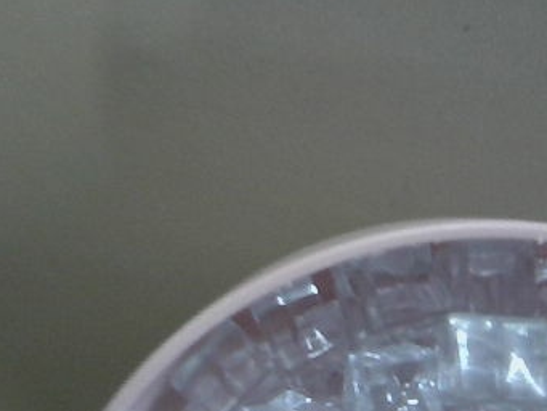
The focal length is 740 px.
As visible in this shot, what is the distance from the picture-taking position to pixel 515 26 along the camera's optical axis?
25.8cm

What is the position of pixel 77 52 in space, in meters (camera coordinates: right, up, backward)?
(-0.069, 0.054, -0.257)

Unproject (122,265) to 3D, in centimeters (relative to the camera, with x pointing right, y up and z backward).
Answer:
(-5.4, -2.2, -27.0)

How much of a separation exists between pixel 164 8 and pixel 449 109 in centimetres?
10.8

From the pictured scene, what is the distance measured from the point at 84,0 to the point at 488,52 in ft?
0.471

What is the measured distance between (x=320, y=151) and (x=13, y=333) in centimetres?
12.9

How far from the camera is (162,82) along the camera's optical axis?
0.262 meters

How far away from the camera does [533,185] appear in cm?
26.9

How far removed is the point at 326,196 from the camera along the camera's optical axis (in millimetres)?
269

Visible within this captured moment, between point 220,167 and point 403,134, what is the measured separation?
0.219 feet

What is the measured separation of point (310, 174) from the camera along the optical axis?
268 millimetres

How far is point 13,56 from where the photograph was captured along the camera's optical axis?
255 millimetres

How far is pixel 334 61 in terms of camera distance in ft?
0.858

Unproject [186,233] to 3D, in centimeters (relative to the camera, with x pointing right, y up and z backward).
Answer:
(-3.1, -1.0, -26.9)

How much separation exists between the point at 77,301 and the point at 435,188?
0.443ft

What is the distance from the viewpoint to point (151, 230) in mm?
268

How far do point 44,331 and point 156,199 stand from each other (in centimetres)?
6.3

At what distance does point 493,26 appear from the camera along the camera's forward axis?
0.258 meters
